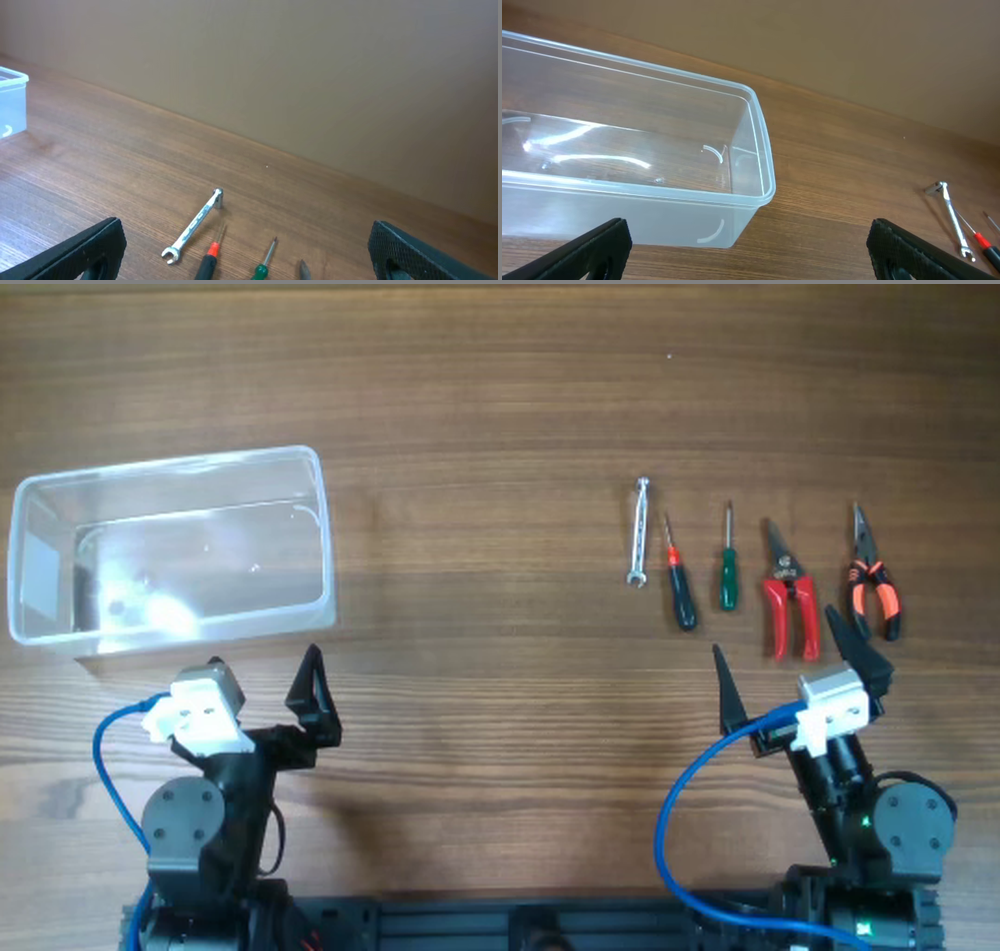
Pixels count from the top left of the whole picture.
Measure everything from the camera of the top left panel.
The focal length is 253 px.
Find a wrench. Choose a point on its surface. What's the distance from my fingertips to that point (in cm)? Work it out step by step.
Where the fingertips would meet: at (245, 231), depth ≈ 9.5 cm
Wrench: at (194, 224), depth ≈ 32.7 cm
Ahead = object depth - fingertip depth = 32.7 - 9.5 = 23.2 cm
Right of the fingertips ≈ -6.7 cm
Down from the fingertips ≈ 7.6 cm
Distance = √(ahead² + right² + down²) = √(23.2² + (-6.7)² + 7.6²) = 25.3 cm
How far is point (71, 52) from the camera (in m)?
0.713
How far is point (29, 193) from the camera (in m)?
0.325
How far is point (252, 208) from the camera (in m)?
0.412
